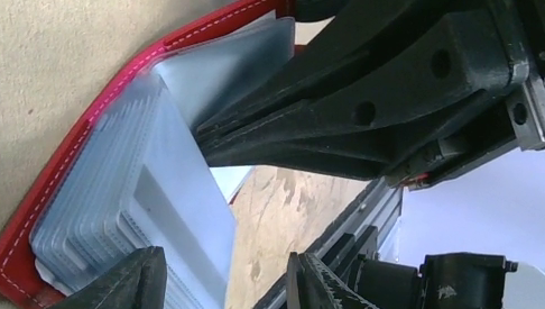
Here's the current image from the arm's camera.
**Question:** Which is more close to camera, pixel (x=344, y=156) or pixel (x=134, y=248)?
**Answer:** Pixel (x=134, y=248).

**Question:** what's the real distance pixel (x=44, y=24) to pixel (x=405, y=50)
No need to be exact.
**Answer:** 11 cm.

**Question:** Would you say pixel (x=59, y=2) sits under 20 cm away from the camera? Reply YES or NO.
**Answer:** YES.

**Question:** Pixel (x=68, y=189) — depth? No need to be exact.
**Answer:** 14 cm.

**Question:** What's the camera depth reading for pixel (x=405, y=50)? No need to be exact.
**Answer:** 15 cm.

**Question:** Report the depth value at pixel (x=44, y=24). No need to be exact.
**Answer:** 14 cm.

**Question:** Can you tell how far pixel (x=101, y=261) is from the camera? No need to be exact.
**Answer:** 14 cm.

